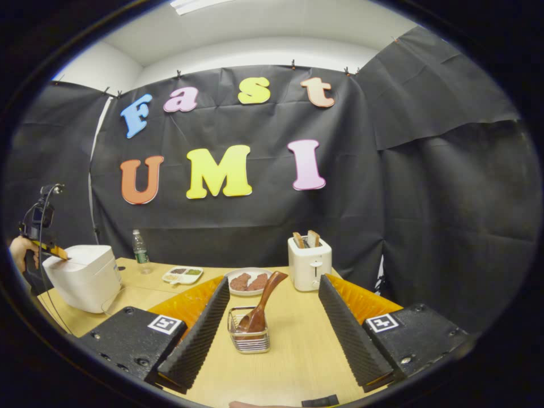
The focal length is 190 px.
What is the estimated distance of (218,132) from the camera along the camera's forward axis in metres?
0.99

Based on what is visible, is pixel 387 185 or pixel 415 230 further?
pixel 387 185

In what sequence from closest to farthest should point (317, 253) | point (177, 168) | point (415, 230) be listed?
point (317, 253) → point (415, 230) → point (177, 168)

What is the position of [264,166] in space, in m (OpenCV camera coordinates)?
(-0.039, -0.235, 0.984)

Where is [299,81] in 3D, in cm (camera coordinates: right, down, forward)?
(19.2, -95.9, 98.0)

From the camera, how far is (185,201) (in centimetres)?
95.6

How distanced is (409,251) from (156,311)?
101.8 cm

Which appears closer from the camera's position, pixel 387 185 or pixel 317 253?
pixel 317 253

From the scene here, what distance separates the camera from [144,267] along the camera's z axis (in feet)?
2.09

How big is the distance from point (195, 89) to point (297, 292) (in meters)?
1.46

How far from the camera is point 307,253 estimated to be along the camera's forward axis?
54.3 cm

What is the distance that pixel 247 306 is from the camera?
1.189ft

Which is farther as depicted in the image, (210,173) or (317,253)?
(210,173)

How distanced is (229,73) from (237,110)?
0.43 m

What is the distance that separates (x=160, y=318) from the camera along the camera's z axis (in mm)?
61

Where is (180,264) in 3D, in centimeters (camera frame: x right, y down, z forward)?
(-54.7, 40.7, 93.6)

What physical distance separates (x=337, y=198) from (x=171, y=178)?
0.96 m

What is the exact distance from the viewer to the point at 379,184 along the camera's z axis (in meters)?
0.92

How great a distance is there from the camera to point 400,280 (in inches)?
28.63

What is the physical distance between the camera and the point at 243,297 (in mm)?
535

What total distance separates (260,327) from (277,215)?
70.5cm

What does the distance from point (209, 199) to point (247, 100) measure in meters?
0.75

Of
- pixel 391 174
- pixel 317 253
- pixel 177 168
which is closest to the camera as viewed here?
pixel 317 253
